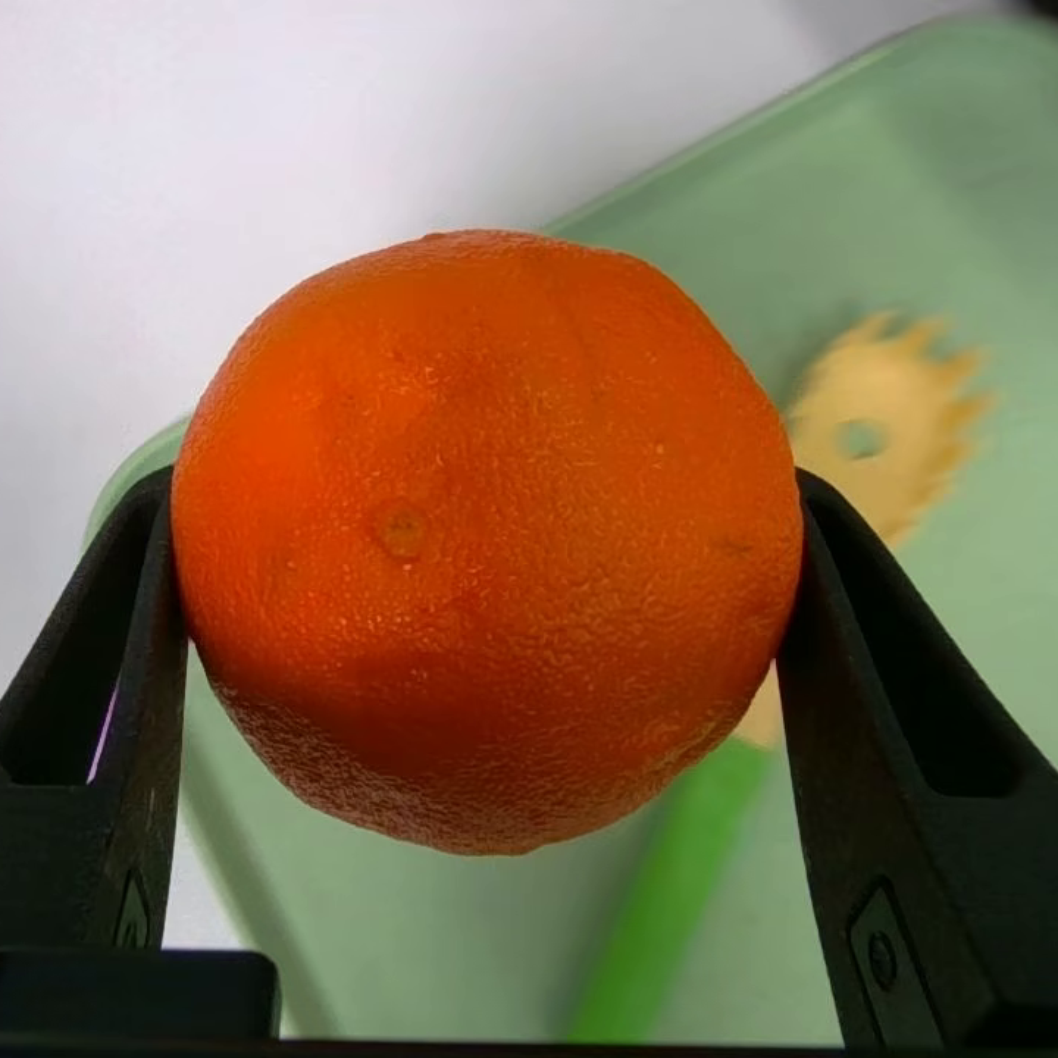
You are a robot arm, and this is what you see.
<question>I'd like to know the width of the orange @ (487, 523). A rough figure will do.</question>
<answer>Approx. 6 centimeters</answer>
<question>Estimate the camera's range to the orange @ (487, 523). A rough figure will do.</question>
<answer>Approx. 8 centimeters</answer>
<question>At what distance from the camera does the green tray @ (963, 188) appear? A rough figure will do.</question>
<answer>Approx. 23 centimeters</answer>
